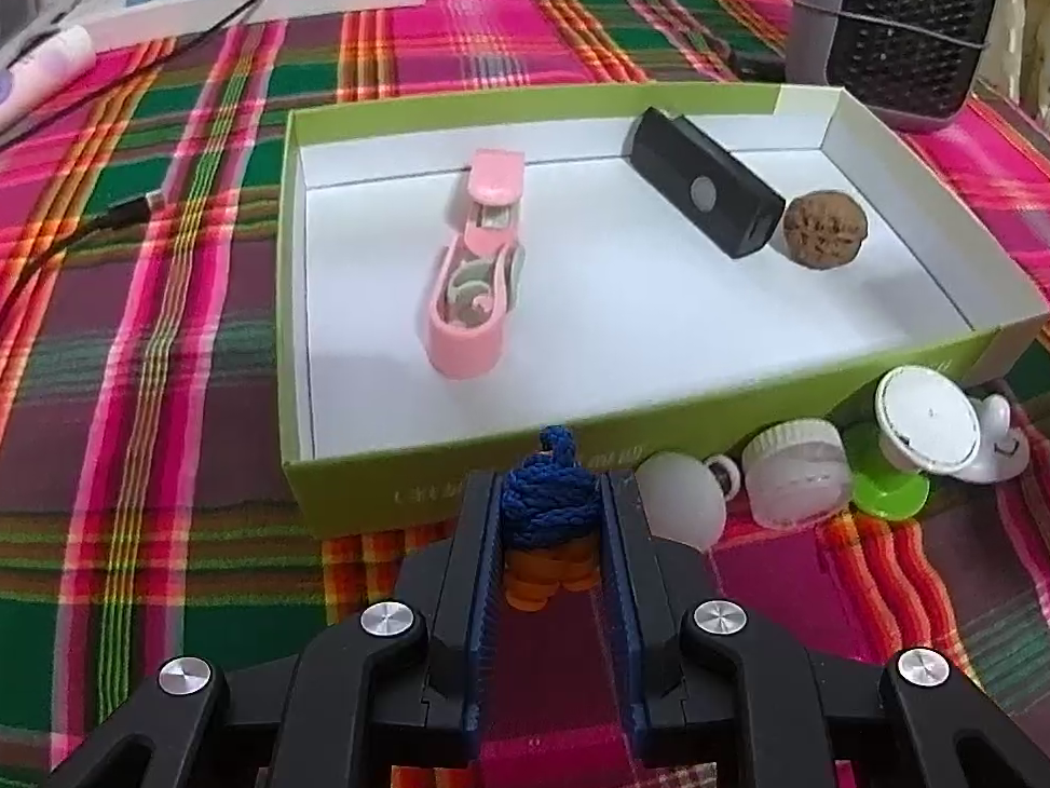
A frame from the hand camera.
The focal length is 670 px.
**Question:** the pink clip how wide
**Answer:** about 2 cm

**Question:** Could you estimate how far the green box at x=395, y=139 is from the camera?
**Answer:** about 24 cm

